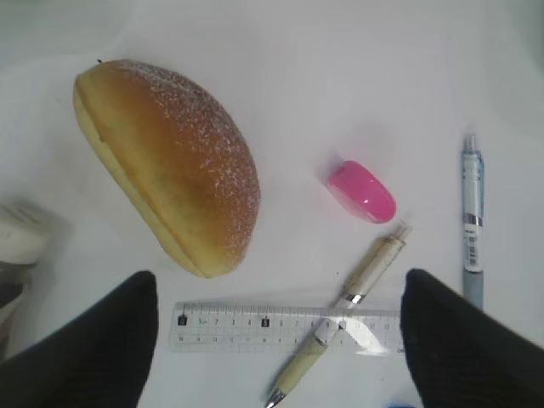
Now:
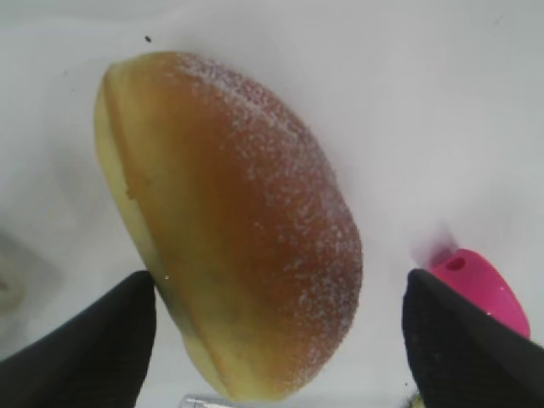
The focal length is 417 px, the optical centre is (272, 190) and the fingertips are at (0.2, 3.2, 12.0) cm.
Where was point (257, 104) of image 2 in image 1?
[169, 80]
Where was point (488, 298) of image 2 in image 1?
[363, 190]
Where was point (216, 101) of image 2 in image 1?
[140, 79]
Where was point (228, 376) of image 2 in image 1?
[188, 249]
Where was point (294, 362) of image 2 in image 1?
[225, 230]
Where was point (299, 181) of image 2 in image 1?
[196, 114]
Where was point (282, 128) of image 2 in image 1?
[183, 88]
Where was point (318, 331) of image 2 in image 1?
[234, 206]
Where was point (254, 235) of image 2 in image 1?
[177, 149]
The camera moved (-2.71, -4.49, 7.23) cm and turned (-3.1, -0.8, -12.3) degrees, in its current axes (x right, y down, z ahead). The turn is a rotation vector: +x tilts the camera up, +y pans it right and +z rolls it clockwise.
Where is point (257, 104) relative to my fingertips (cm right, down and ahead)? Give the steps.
In image 1: (169, 80)
Lens distortion: small
With the camera's turn undone = (169, 80) rotated by (3.1, 0.8, 12.3) degrees = (202, 37)
Parallax in y = 37 - 104 = -67 px
Pixels from centre = 37 - 190 = -153 px
Depth = (focal length * move down - pixels from centre * move ahead) / parallax = (417 * (-4.49) - (-153) * 7.23) / (-67) = (-1872.33 - (-1106.19)) / (-67) = -766.14 / (-67) = 11.4 cm
Right of the camera = (x - centre x) * depth / focal length = (257 - 272) * 11.4 / 417 = -0.4 cm
Down from the camera = (y - centre y) * depth / focal length = (104 - 190) * 11.4 / 417 = -2.4 cm
From the fingertips = (right, down, depth) - fingertips = (-0.4, -2.4, 11.4) - (0.2, 3.2, 12.0) = (-0.6, -5.6, -0.6) cm
Between the fingers? no
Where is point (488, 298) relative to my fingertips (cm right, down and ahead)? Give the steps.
In image 1: (363, 190)
Lens distortion: small
With the camera's turn undone = (363, 190) rotated by (3.1, 0.8, 12.3) degrees = (369, 188)
Parallax in x = 369 - 488 = -119 px
Pixels from centre = 369 - 272 = 97 px
Depth = (focal length * move right - pixels from centre * move ahead) / parallax = (417 * (-2.71) - 97 * 7.23) / (-119) = (-1130.07 - 701.31) / (-119) = -1831.38 / (-119) = 15.4 cm
Right of the camera = (x - centre x) * depth / focal length = (488 - 272) * 15.4 / 417 = 8.0 cm
Down from the camera = (y - centre y) * depth / focal length = (298 - 190) * 15.4 / 417 = 4.0 cm
From the fingertips = (right, down, depth) - fingertips = (8.0, 4.0, 15.4) - (0.2, 3.2, 12.0) = (7.8, 0.8, 3.4) cm
Between the fingers? no
